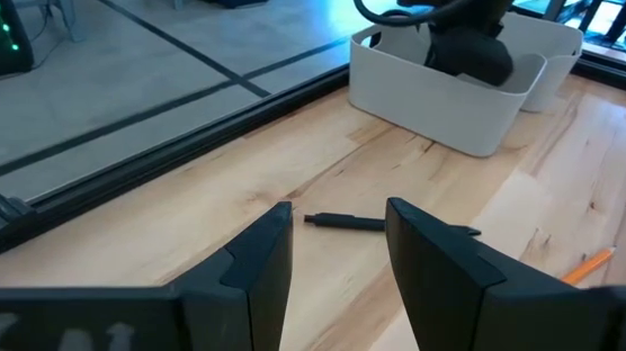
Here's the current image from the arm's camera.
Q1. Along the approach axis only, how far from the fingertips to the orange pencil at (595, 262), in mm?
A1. 142 millimetres ahead.

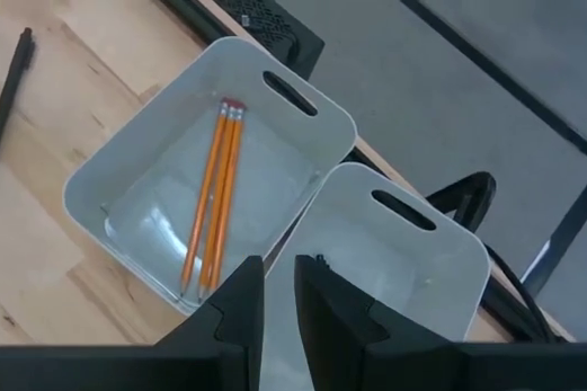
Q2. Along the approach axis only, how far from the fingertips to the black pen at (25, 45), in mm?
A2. 283 millimetres ahead.

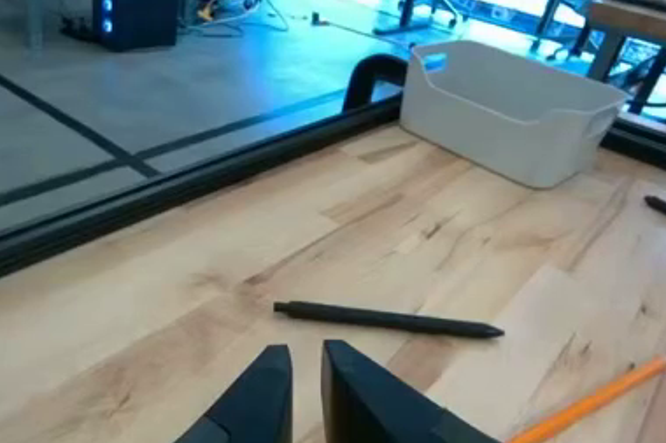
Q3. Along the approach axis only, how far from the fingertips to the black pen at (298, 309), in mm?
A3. 221 millimetres ahead.

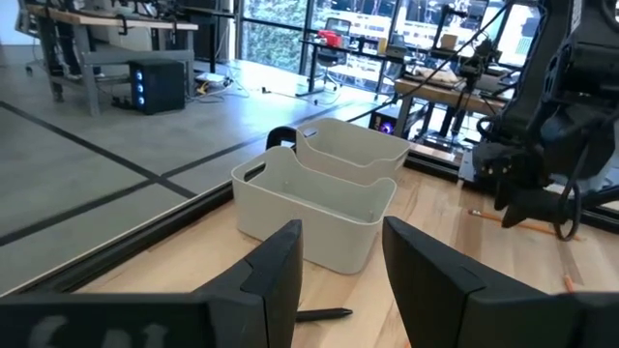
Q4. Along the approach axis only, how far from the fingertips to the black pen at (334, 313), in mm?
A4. 151 millimetres ahead.

